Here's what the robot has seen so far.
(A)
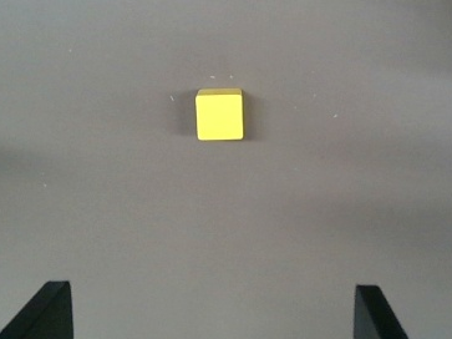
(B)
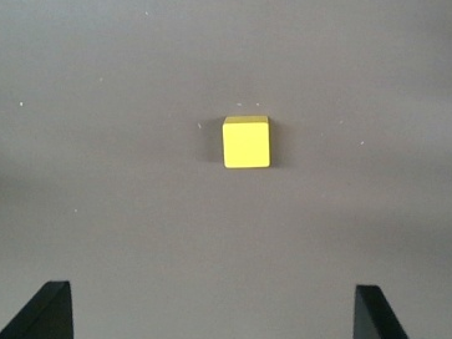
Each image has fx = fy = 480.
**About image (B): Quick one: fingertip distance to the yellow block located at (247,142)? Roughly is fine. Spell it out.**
Thirty-six centimetres.

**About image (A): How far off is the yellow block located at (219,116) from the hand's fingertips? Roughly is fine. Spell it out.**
Thirty-six centimetres.

